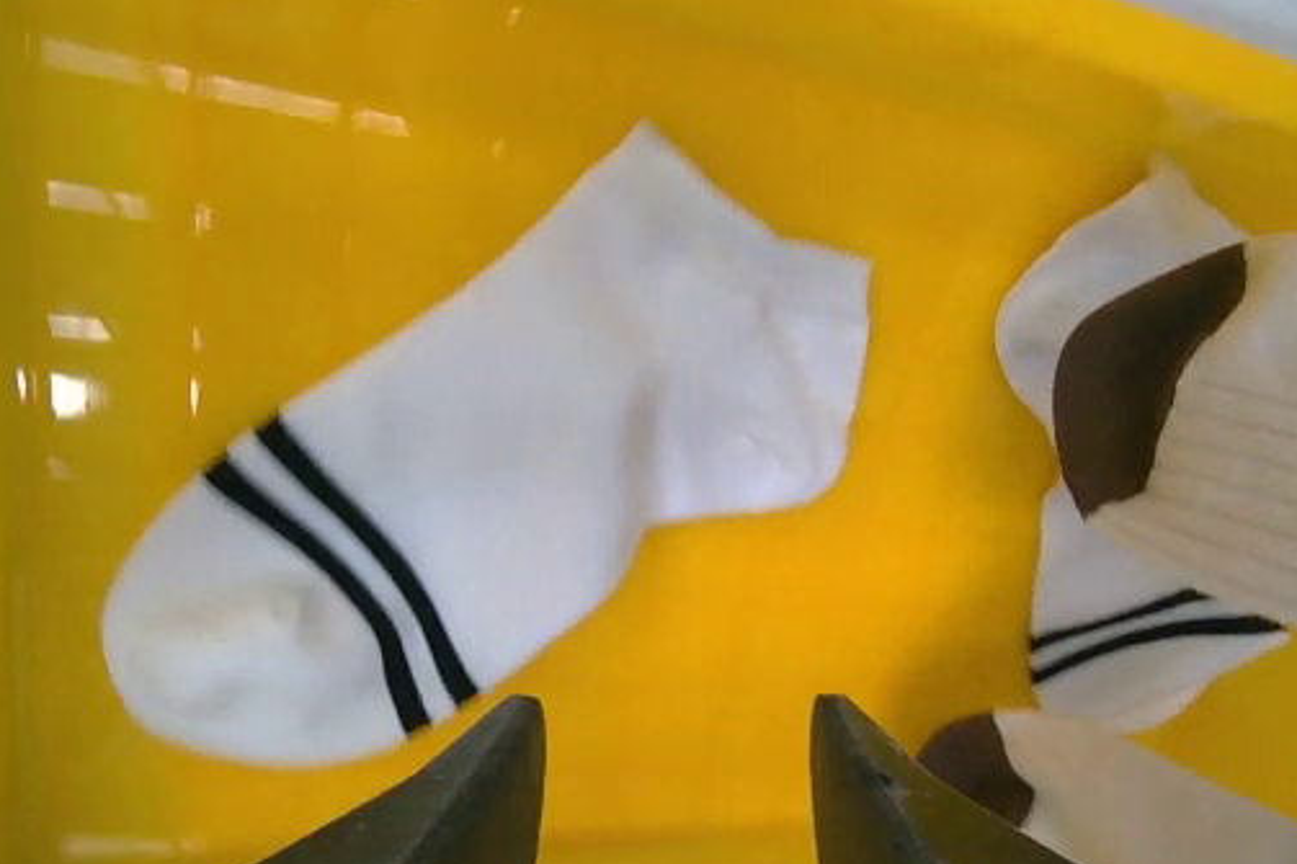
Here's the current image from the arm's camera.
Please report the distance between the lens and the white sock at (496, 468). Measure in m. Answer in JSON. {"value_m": 0.233}
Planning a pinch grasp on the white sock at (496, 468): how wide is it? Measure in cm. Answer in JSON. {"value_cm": 8.2}
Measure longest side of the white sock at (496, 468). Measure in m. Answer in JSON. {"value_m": 0.186}
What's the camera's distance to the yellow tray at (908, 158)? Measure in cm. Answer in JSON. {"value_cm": 23.6}
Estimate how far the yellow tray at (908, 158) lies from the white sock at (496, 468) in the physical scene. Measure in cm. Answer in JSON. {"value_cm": 12.1}
